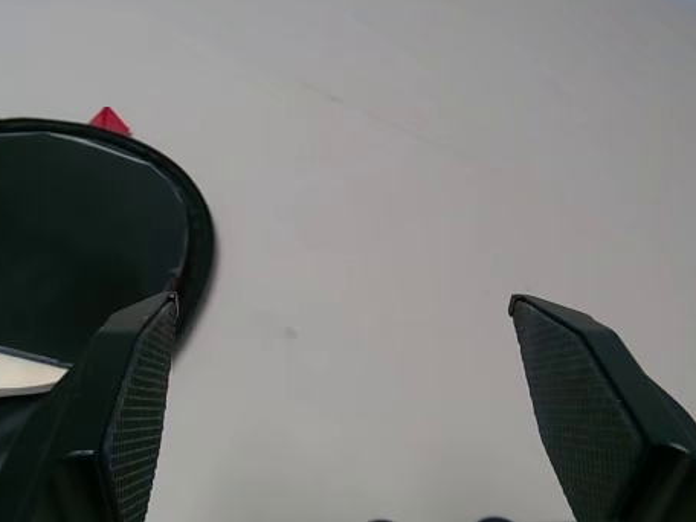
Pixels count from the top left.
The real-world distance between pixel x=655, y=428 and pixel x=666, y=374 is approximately 24.2 centimeters.
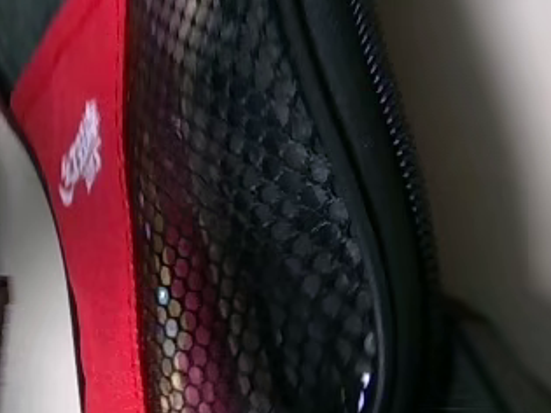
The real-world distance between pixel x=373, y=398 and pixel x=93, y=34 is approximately 10.8 centimeters.
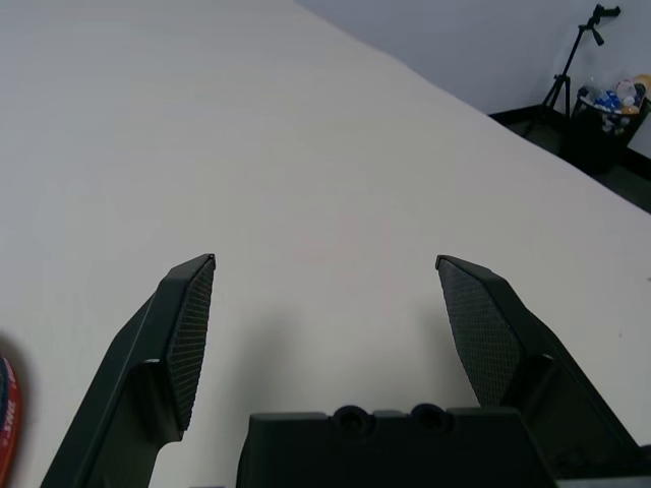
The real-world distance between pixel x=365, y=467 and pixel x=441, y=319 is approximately 14.3 centimeters.
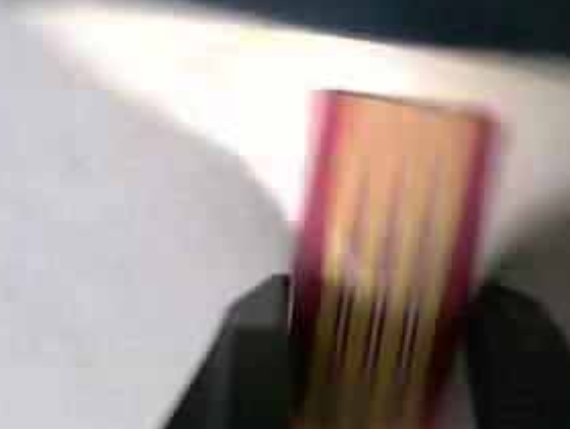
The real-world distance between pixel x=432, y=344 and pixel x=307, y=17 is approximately 5.3 centimeters.
